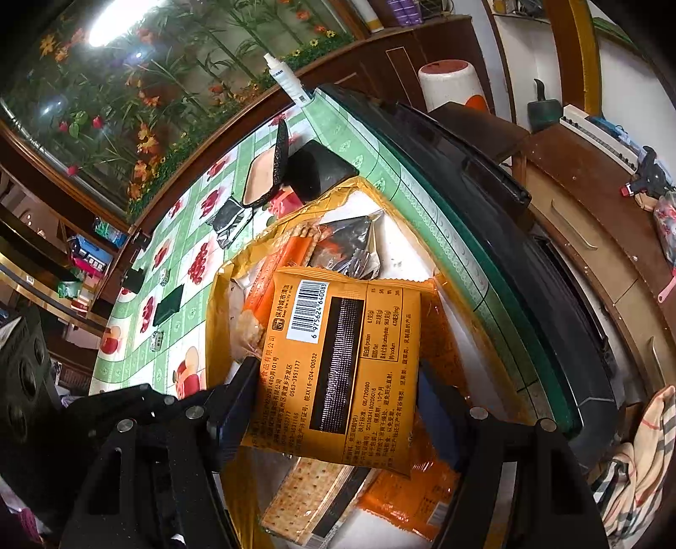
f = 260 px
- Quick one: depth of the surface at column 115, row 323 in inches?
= 20.4
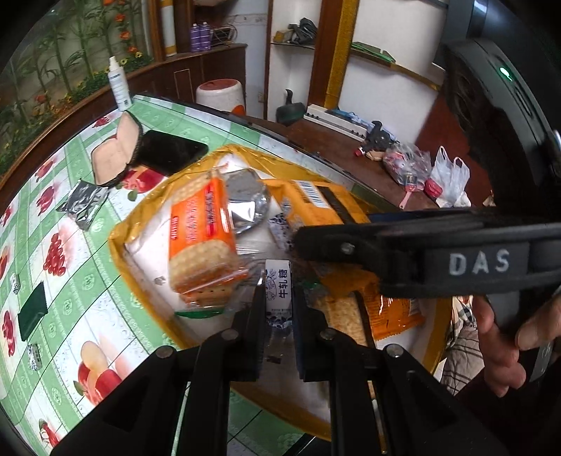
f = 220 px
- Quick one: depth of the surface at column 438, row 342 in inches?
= 4.7
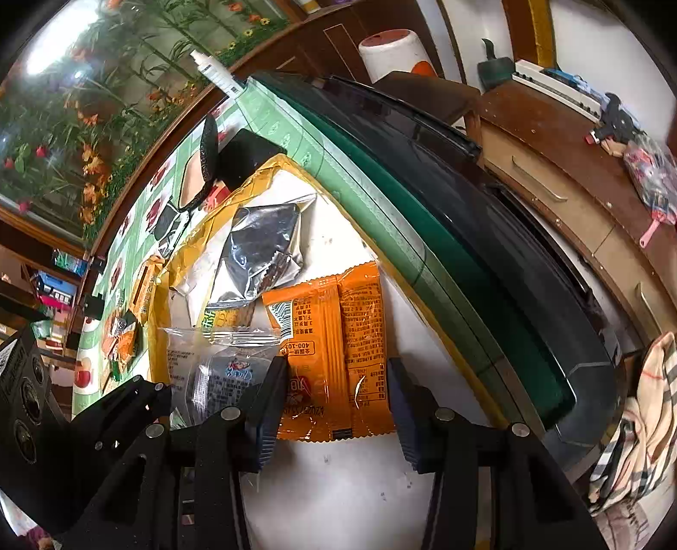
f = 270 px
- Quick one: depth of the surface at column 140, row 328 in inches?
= 12.1
